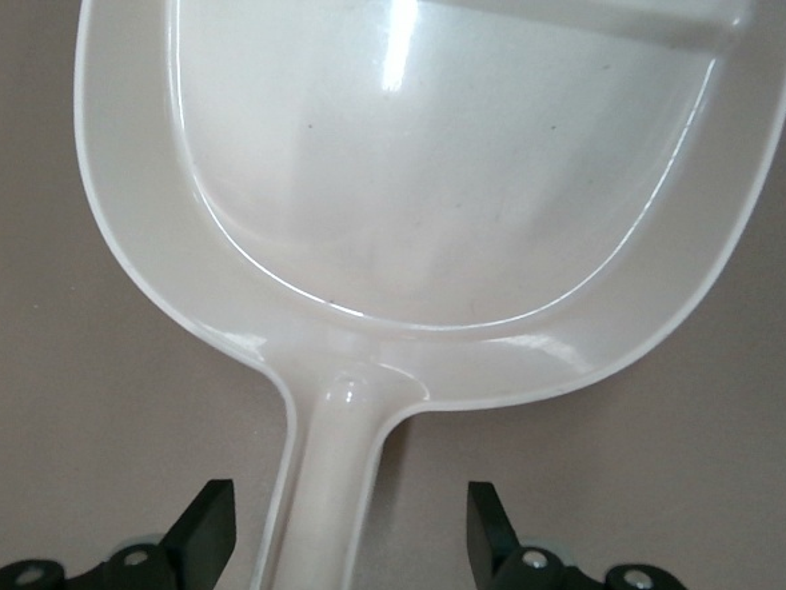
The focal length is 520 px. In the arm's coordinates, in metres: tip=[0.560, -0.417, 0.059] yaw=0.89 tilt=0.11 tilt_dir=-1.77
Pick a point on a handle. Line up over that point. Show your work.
Handle: pixel (340, 421)
Where the gripper would land: (358, 493)
Error right in the picture ≈ -0.006 m
Error up in the picture ≈ 0.026 m
Picture right, in the arm's axes = (cos(yaw), sin(yaw)) = (cos(0.89), sin(0.89)) = (0.629, 0.777)
Picture up, in the arm's axes = (-sin(yaw), cos(yaw)) = (-0.777, 0.629)
Move = error right · picture right + error up · picture up = -0.006 · (0.629, 0.777) + 0.026 · (-0.777, 0.629) = (-0.024, 0.012) m
Goal = tip + move = (0.560, -0.417) + (-0.024, 0.012) = (0.536, -0.405) m
Length of the move = √((-0.024)² + 0.012²) = 0.027 m
Lined up before the move (within 0.02 m)? 0.027 ≥ 0.02, so no
